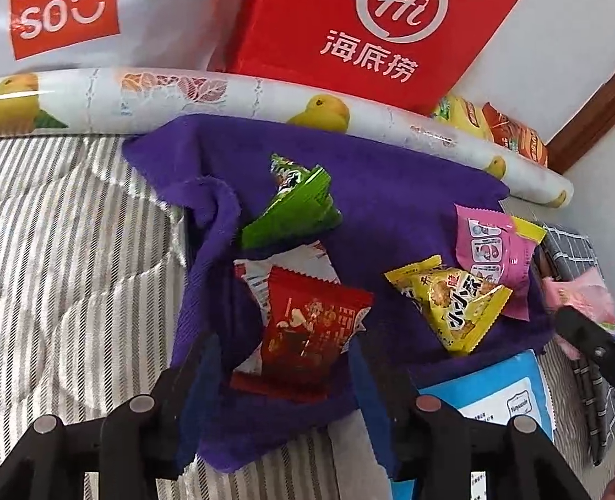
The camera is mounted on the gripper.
- depth from camera for the spot at pixel (163, 412)
Answer in centimetres.
- 6.9 cm.
- Need depth of the spot at pixel (72, 310) from the camera. Answer in centimetres.
- 15.7 cm.
- Tell me the distance between the camera and the spot at pixel (207, 139). Answer in centimetres.
- 22.0 cm.
